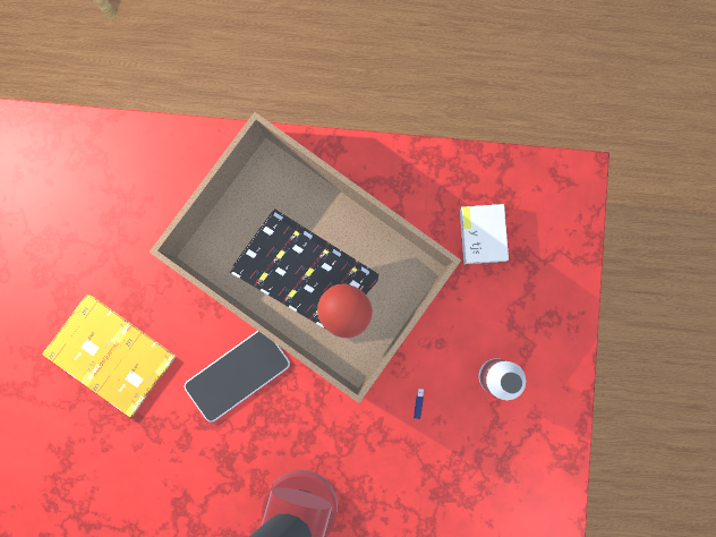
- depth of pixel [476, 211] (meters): 1.3
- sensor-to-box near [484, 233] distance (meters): 1.3
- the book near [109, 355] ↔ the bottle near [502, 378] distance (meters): 0.6
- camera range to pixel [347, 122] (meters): 2.0
